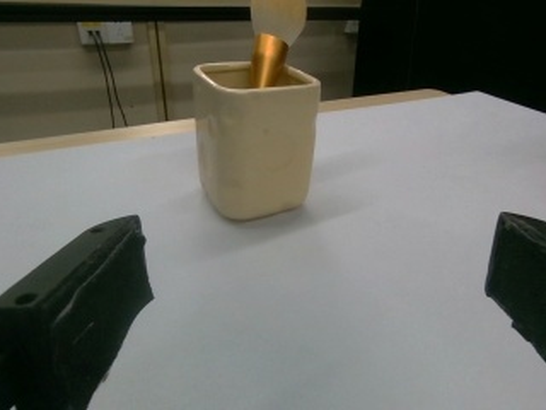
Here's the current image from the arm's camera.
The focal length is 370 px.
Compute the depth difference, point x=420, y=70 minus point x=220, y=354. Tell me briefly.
1.253 metres more distance.
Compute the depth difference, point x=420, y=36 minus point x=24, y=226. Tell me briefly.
1.120 metres more distance.
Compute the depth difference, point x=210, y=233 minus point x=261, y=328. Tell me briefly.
0.075 metres more distance.
